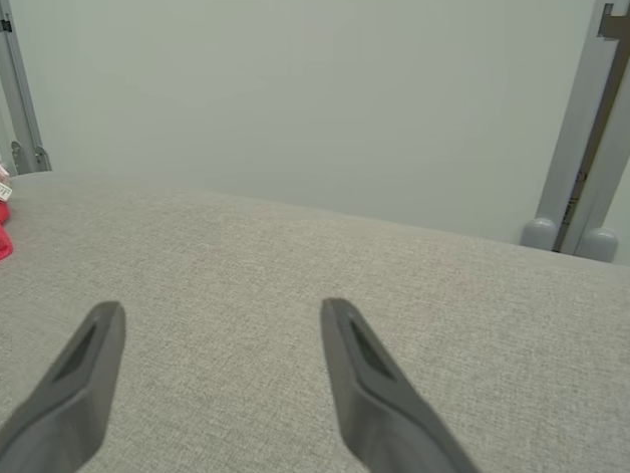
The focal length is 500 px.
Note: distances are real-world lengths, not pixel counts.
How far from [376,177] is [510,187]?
17.6 centimetres

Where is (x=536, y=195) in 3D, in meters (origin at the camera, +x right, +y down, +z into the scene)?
(0.285, -0.052, 0.734)

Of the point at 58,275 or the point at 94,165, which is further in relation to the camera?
the point at 94,165

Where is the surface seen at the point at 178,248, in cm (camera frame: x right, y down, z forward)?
(-10.1, 0.9, 36.0)

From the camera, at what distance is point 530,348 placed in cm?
28.1

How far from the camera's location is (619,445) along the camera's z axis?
0.228 m

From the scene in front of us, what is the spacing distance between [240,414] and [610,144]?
0.622 meters

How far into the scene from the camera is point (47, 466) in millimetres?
62

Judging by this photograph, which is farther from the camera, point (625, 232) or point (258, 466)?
point (625, 232)

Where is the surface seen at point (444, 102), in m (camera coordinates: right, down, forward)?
(0.166, -0.175, 0.723)

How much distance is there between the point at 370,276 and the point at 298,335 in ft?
0.268

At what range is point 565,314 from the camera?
1.030 feet

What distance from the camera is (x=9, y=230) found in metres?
0.381

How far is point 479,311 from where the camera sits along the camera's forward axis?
31.0 cm

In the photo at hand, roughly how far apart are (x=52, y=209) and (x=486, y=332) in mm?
363

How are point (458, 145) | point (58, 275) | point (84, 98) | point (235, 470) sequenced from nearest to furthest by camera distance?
point (235, 470) → point (58, 275) → point (458, 145) → point (84, 98)

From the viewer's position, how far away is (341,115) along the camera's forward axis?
30.48 inches

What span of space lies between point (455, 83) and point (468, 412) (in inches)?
21.98

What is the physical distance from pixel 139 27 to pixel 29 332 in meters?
0.701

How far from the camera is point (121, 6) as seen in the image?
81.5 centimetres

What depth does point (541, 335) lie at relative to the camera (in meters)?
0.292

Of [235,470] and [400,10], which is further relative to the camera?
[400,10]

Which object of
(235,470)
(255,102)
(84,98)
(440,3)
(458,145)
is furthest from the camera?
(84,98)
